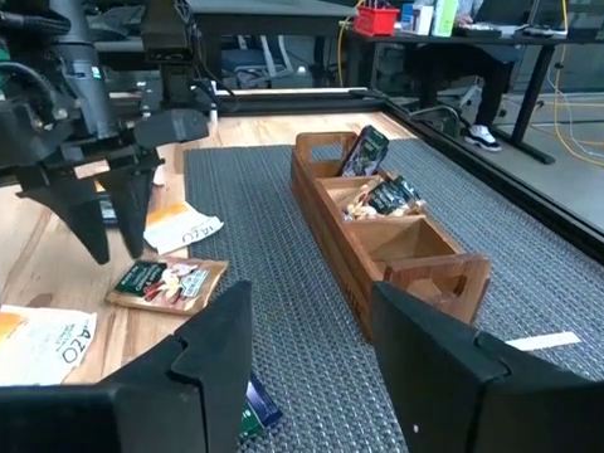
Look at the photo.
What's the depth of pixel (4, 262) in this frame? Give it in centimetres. Approximately 32.5cm
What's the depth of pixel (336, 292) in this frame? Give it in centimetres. Approximately 32.3cm
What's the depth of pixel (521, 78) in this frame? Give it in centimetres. Approximately 366.9cm
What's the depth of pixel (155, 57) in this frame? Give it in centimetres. Approximately 61.3cm
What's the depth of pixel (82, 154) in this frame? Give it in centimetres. Approximately 27.7cm
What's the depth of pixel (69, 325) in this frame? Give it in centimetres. Approximately 26.6cm
